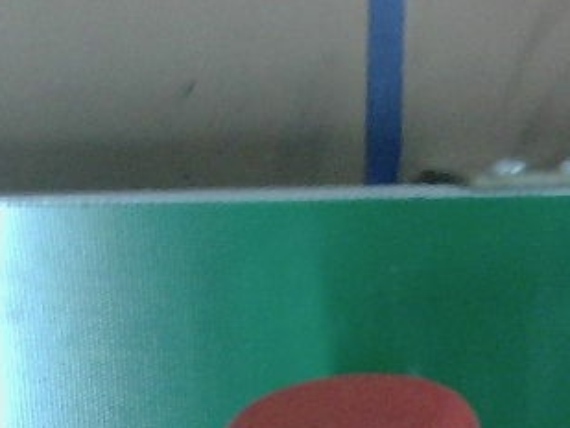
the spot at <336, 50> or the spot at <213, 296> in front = The spot at <213, 296>
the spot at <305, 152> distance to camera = 248 mm
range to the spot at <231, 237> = 181 mm
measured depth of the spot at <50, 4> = 249 mm
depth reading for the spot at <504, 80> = 243 mm
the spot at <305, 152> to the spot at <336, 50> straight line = 29 mm
